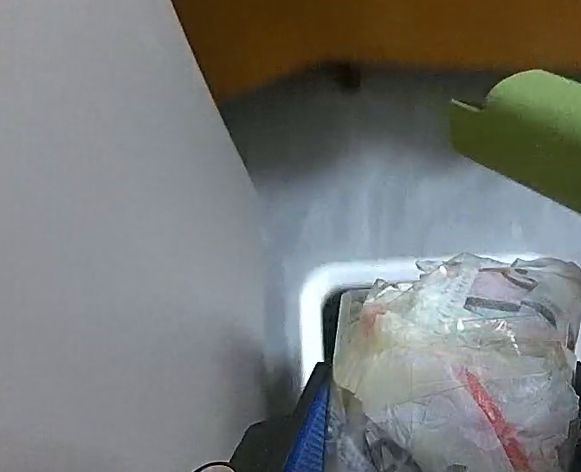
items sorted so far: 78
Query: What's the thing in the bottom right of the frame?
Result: Crumpled clear plastic wrapping
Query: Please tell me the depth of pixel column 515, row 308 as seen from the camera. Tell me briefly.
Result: It's 90 millimeters away.
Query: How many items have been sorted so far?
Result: 78 items have been sorted so far.
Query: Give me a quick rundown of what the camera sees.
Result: A crumpled, see-through plastic bundle with a red streak sits at the lower right, over a white-rimmed container. There's a green curled piece at the right, a plain grey surface filling the left, and an orange-brown surface along the top. Some black and blue parts show at the bottom edge.
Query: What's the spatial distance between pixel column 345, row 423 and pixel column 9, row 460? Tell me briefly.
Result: Around 126 millimeters, point to point.
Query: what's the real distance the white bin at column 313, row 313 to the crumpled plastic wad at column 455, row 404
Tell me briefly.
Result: Close to 325 millimeters.
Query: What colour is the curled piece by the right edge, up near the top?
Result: It's green.
